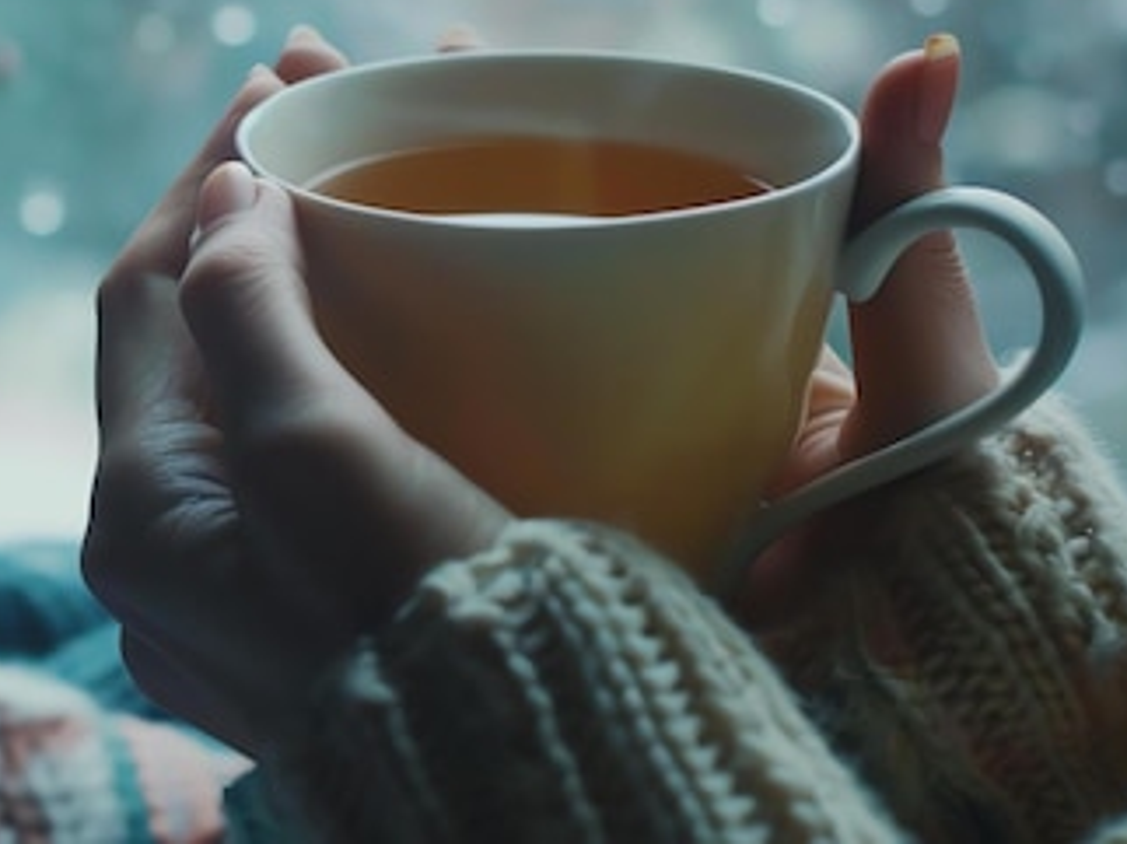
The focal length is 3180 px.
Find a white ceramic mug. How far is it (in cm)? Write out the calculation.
Pixel: (624, 299)
Edge pixels: (246, 159), (1044, 390)
Apparent size = √((1044 − 246)² + (390 − 159)²) = 831 px
True size ≈ 14.0 cm
Depth = focal length × true size / apparent size = 3180 × 14.0 / 831 = 53.6 cm
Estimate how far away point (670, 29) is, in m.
0.873
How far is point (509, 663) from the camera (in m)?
0.508
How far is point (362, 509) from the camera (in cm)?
51.8
